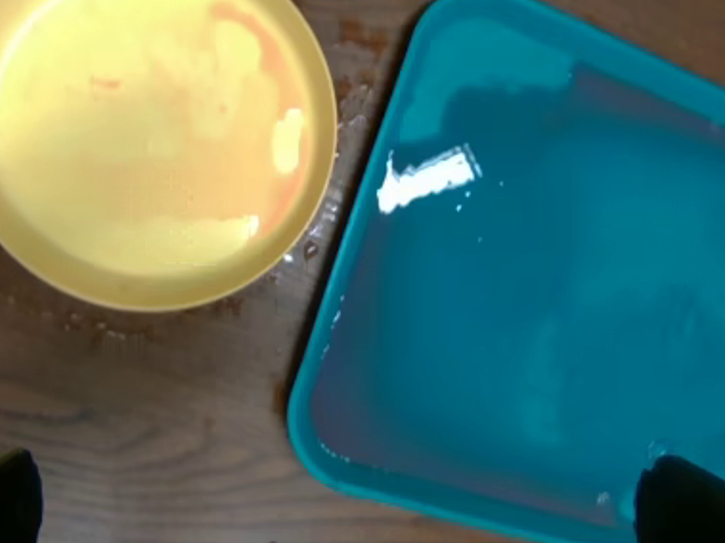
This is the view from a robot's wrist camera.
In gripper coordinates, how is the pale yellow plate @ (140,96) offset from the fingertips? -> left 10.3cm; up 0.9cm; forward 25.4cm
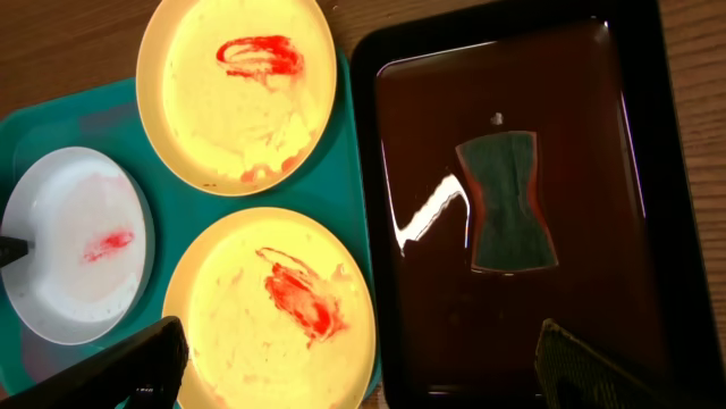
In gripper coordinates, how is the dark tray @ (503,21) offset from the fingertips? -> right 9.7cm; up 8.0cm; forward 20.8cm
